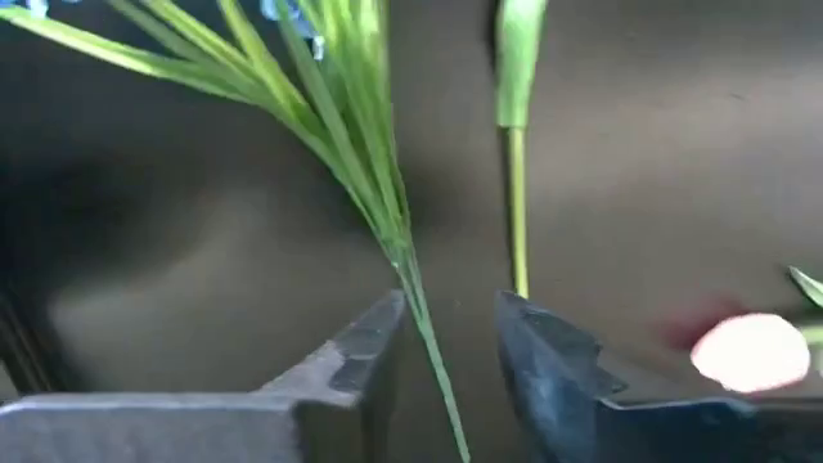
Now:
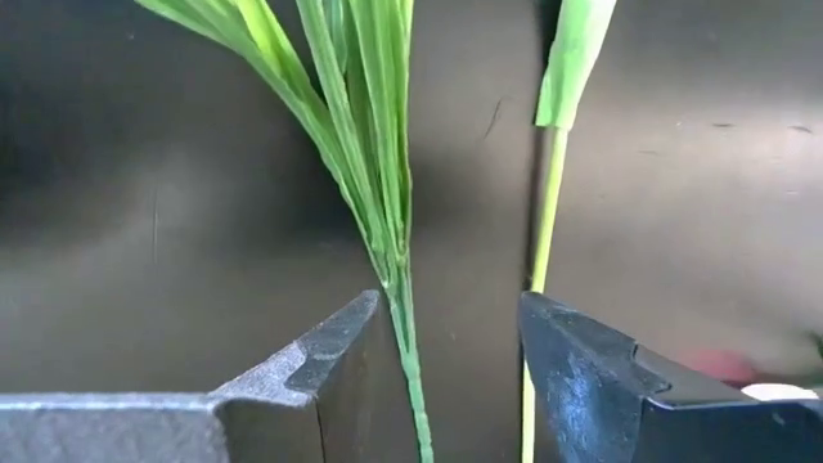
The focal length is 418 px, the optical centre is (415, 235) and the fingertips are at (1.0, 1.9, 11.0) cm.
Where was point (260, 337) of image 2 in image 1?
[311, 319]
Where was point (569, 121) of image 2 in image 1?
[522, 120]
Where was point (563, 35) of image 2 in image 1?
[505, 55]
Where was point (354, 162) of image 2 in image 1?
[356, 175]
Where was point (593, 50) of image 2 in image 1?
[531, 63]
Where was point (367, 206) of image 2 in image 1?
[372, 207]
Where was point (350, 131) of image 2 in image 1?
[350, 153]
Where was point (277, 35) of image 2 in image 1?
[291, 92]
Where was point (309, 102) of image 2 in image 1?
[320, 136]
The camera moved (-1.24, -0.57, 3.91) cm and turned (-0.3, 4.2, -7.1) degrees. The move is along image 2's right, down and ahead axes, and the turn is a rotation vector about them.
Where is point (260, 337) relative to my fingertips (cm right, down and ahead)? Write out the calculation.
Same point in image 1: (311, 319)
Lens distortion: small
Corrected for the turn = (311, 319) rotated by (0.3, -4.2, 7.1) degrees = (268, 303)
Parallax in y = 303 − 337 = -34 px
Pixels from centre = 303 − 235 = 68 px
Depth = (focal length × move down − pixels from centre × move ahead) / parallax = (418 × (-0.57) − 68 × 3.91) / (-34) = (-238.26 − 265.88) / (-34) = -504.14 / (-34) = 14.8 cm
Right of the camera = (x − centre x) × depth / focal length = (260 − 415) × 14.8 / 418 = -5.5 cm
Down from the camera = (y − centre y) × depth / focal length = (337 − 235) × 14.8 / 418 = 3.6 cm
From the fingertips = (right, down, depth) − fingertips = (-5.5, 3.6, 14.8) − (1.0, 1.9, 11.0) = (-6.5, 1.7, 3.8) cm
Between the fingers? no
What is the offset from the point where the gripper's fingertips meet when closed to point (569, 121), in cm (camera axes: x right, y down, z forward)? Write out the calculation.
Same point in image 1: (522, 120)
Lens distortion: small
Corrected for the turn = (522, 120) rotated by (0.3, -4.2, 7.1) degrees = (503, 132)
Parallax in x = 503 − 569 = -66 px
Pixels from centre = 503 − 415 = 88 px
Depth = (focal length × move right − pixels from centre × move ahead) / parallax = (418 × (-1.24) − 88 × 3.91) / (-66) = (-518.32 − 344.08) / (-66) = -862.4 / (-66) = 13.1 cm
Right of the camera = (x − centre x) × depth / focal length = (569 − 415) × 13.1 / 418 = 4.8 cm
Down from the camera = (y − centre y) × depth / focal length = (121 − 235) × 13.1 / 418 = -3.6 cm
From the fingertips = (right, down, depth) − fingertips = (4.8, -3.6, 13.1) − (1.0, 1.9, 11.0) = (3.8, -5.5, 2.1) cm
Between the fingers? no
